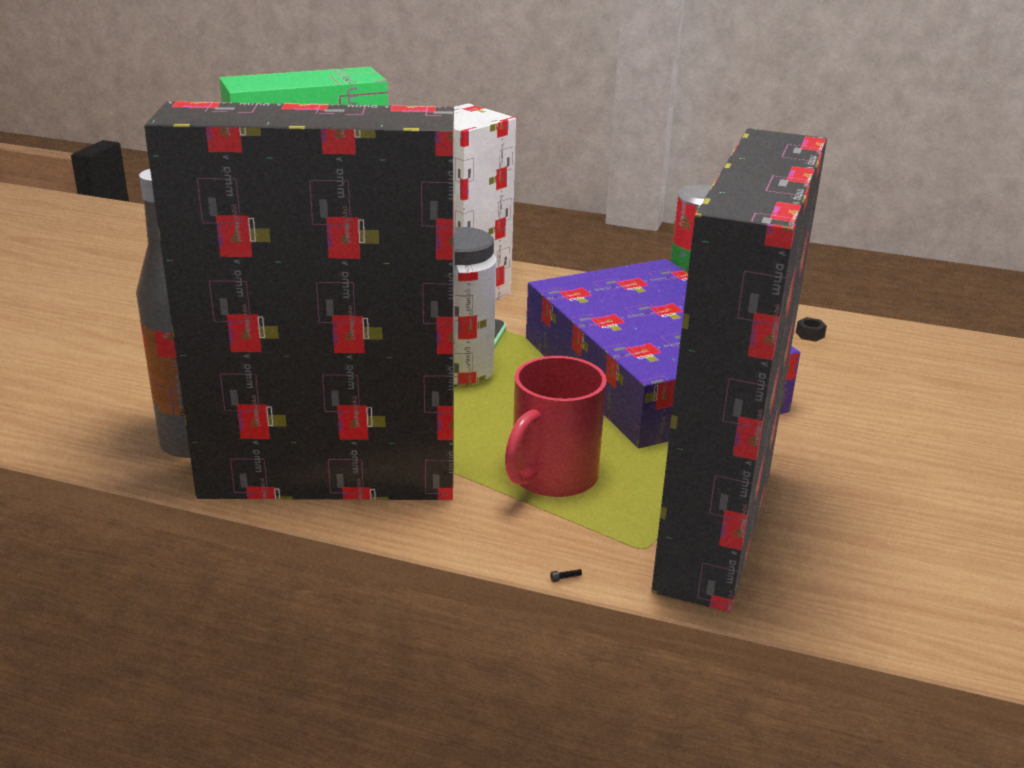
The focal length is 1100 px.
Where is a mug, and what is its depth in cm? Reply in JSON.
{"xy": [556, 426], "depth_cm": 83.3}
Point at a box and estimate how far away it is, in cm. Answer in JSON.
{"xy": [734, 361], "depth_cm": 66.3}
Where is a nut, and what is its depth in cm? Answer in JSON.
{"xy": [811, 329], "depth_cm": 110.8}
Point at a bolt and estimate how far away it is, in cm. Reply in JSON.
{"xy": [565, 574], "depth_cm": 77.5}
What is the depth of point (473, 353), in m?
0.990
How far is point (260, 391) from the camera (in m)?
0.803
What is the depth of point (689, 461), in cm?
70.7
